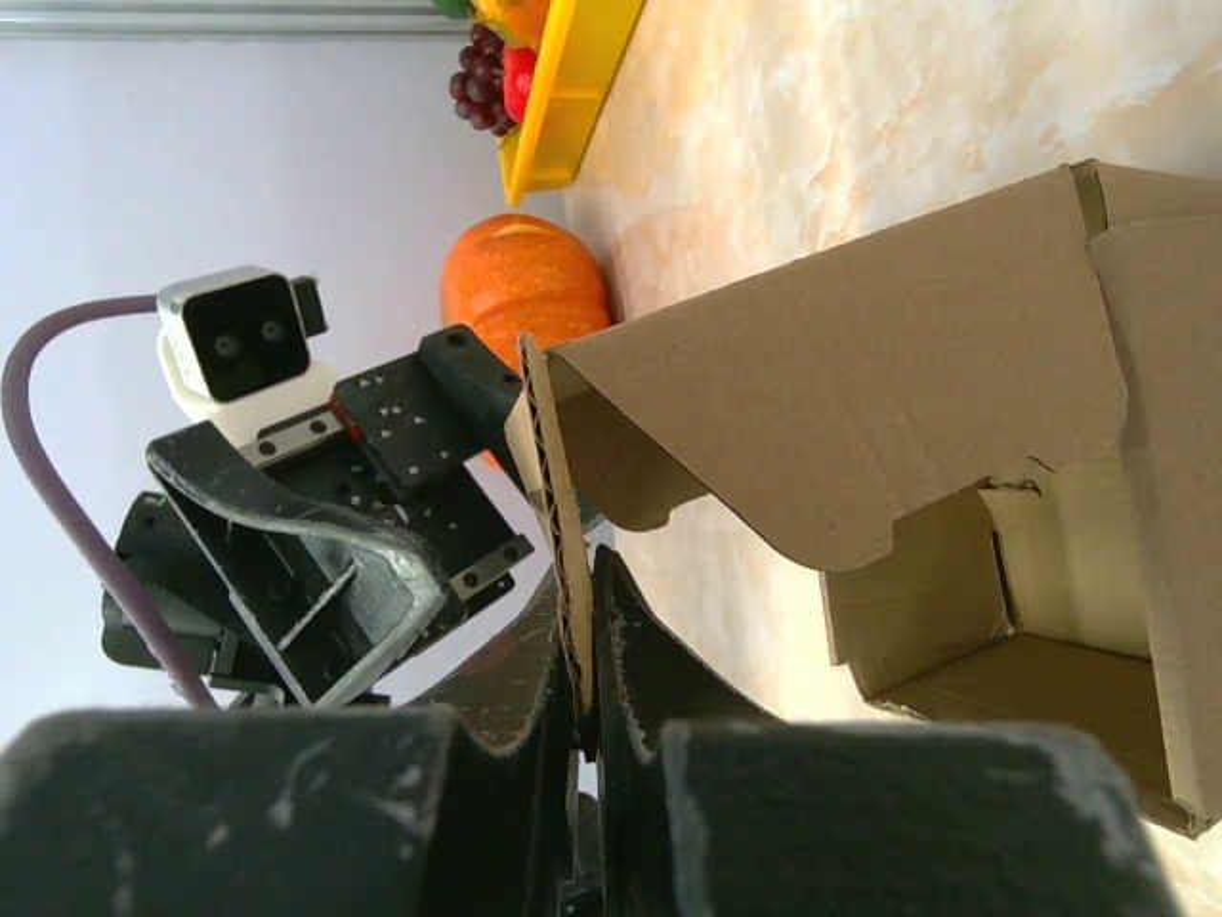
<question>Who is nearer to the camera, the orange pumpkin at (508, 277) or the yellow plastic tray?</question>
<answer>yellow plastic tray</answer>
